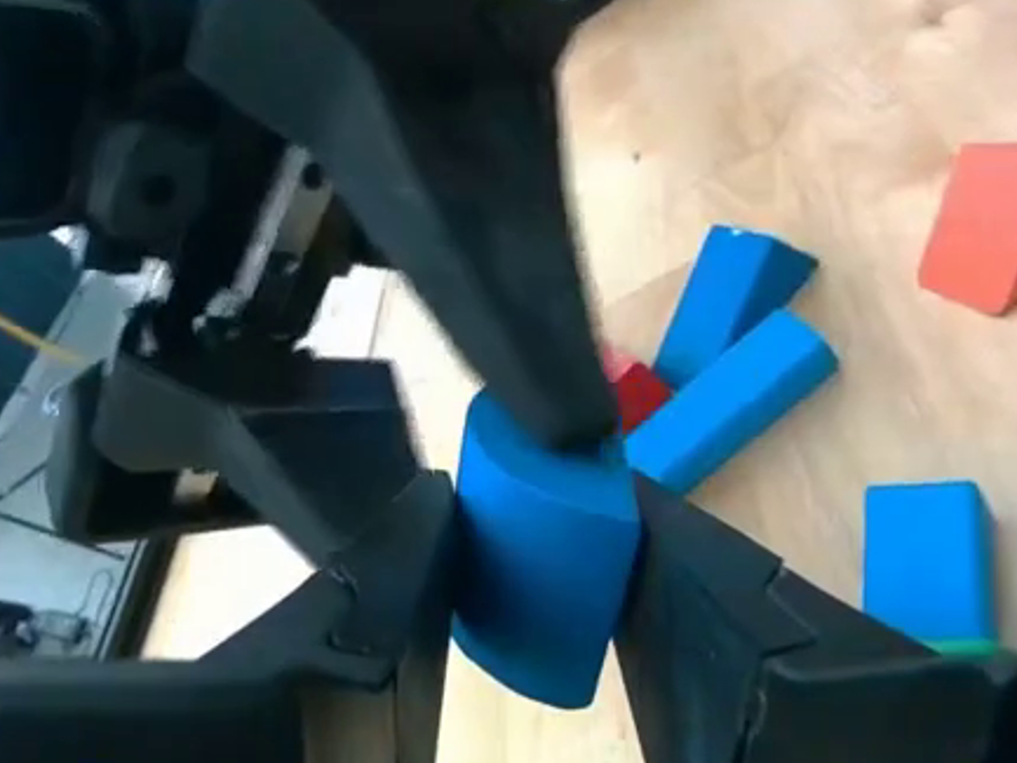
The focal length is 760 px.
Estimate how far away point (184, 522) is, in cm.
18.7
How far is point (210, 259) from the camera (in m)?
0.148
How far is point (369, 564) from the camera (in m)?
0.074
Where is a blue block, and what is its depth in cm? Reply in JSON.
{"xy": [543, 501], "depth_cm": 8.5}
